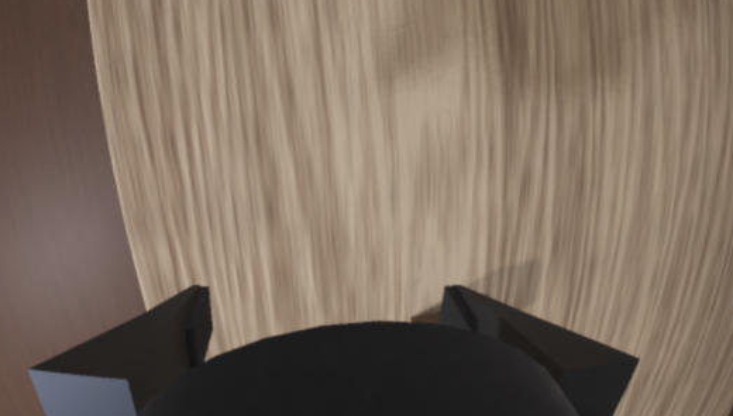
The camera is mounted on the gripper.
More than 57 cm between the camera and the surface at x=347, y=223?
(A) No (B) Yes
A
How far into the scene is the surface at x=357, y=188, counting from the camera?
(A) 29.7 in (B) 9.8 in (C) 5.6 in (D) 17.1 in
B
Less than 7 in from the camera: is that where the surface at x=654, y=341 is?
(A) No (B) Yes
A
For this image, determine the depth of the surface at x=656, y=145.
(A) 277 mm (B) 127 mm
A
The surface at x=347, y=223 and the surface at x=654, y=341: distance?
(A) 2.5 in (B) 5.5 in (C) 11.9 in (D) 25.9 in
C
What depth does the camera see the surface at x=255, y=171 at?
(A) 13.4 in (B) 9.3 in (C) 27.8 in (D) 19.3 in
B
